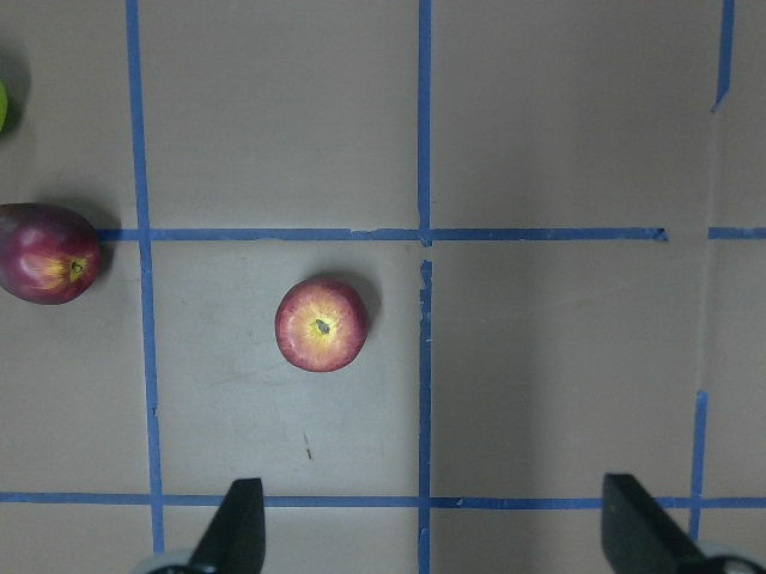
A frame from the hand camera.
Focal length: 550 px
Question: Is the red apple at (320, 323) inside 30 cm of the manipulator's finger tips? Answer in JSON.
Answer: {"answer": true}

